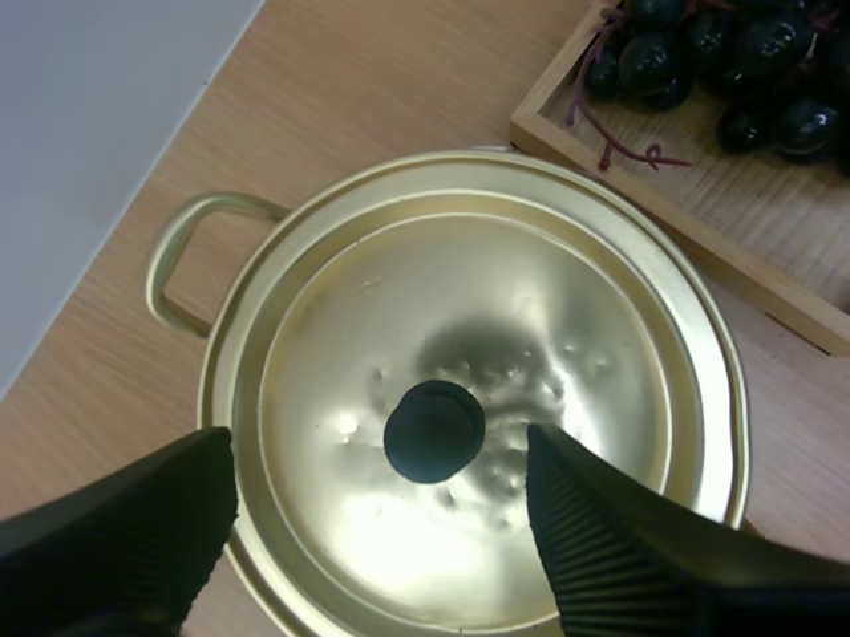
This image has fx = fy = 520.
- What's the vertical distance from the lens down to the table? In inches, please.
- about 9.2 in
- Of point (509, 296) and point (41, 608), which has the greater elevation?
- point (41, 608)
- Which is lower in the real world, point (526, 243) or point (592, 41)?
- point (592, 41)
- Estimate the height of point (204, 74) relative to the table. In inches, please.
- about 0.0 in
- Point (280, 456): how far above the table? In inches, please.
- about 2.7 in
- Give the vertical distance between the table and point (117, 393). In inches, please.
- about 0.0 in
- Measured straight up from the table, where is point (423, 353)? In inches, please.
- about 2.8 in
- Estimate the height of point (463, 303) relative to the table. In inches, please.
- about 2.8 in
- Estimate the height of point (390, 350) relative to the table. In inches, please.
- about 2.8 in
